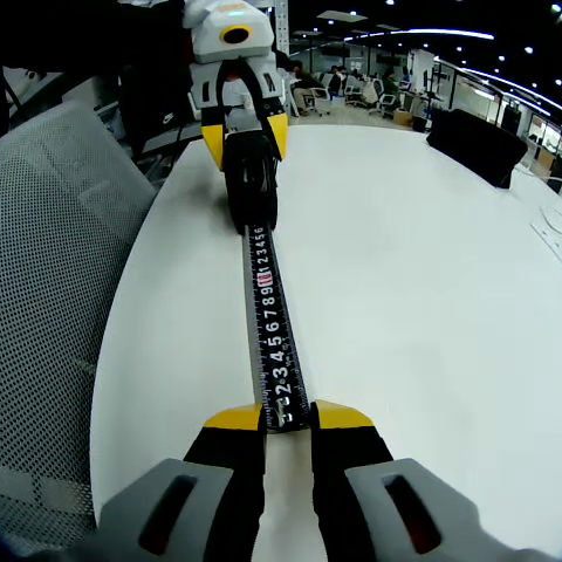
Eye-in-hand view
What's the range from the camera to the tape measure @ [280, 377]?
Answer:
Maybe 12.9 centimetres.
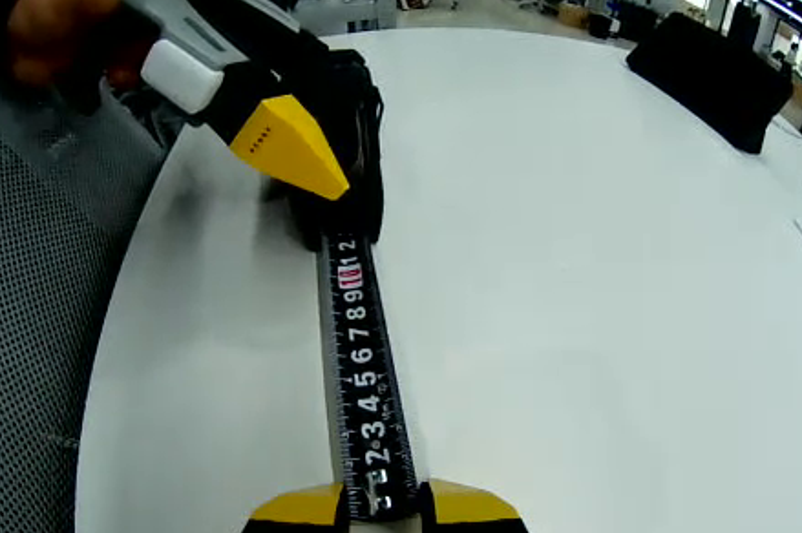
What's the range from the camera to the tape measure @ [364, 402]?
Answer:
Maybe 13.2 centimetres.
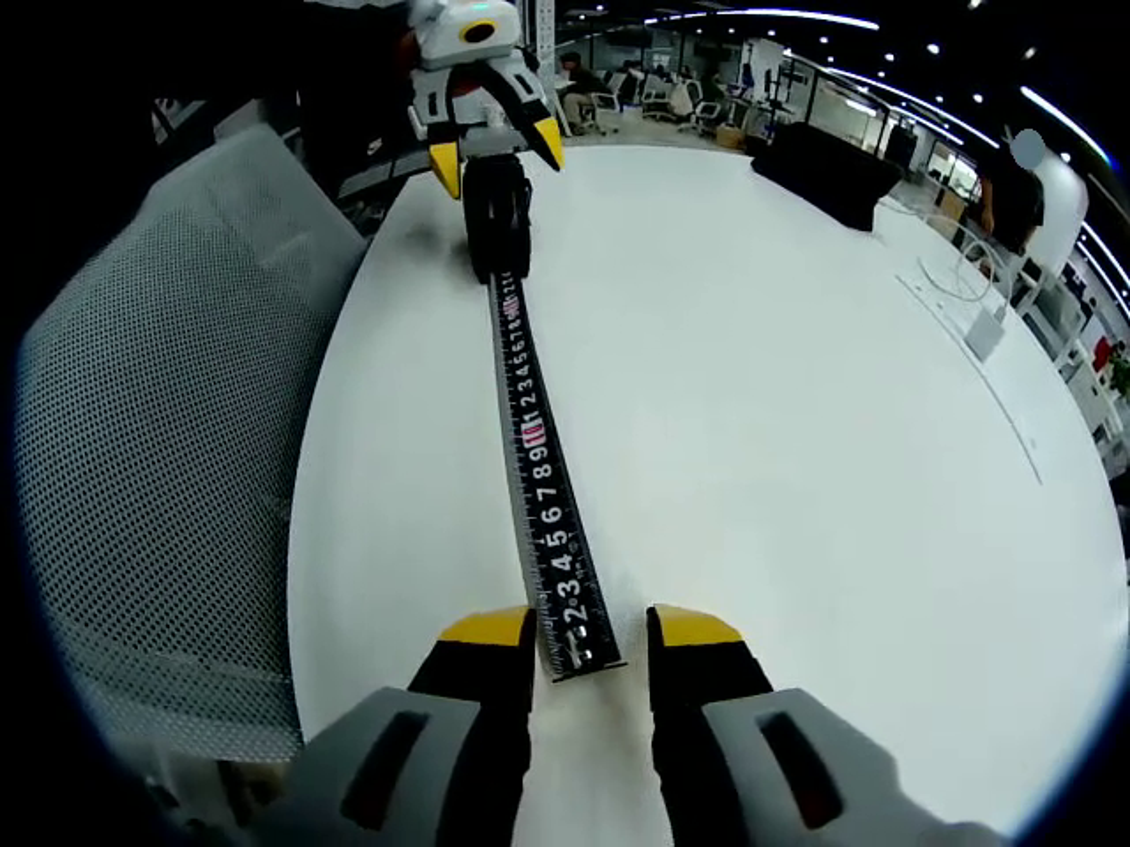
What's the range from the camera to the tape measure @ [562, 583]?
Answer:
Maybe 12.7 centimetres.
